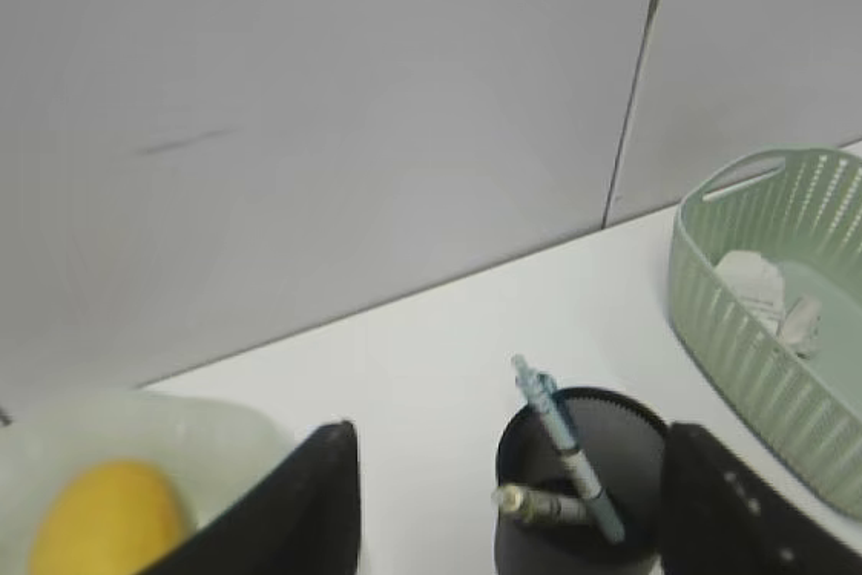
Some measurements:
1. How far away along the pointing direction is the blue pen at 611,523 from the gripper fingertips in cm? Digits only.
15.4
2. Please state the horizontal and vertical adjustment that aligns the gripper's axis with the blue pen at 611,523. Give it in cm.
4.6 to the right and 13.0 down
